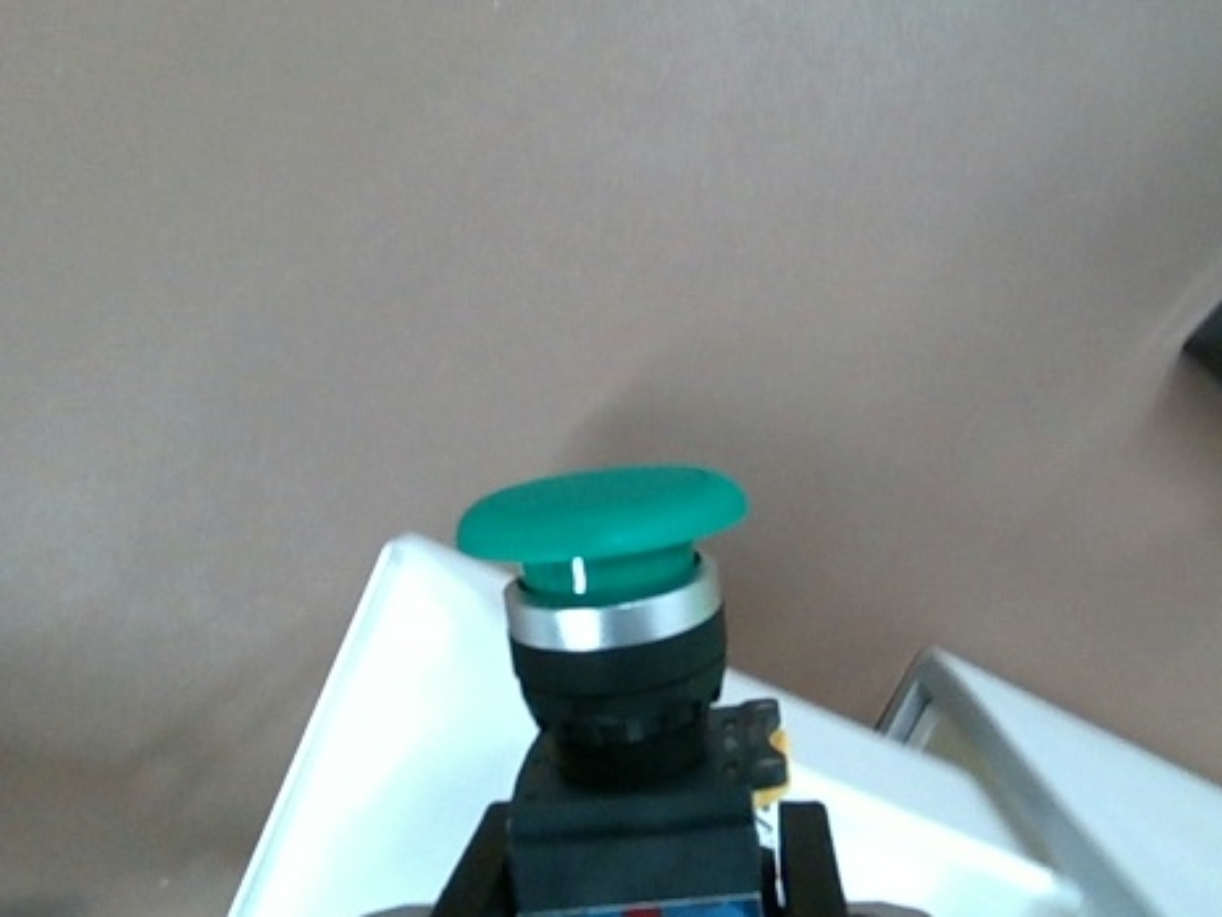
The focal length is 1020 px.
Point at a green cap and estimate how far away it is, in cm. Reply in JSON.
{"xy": [595, 537], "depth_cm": 13.0}
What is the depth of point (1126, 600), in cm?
37.0
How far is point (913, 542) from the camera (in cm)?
36.3
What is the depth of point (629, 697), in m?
0.133
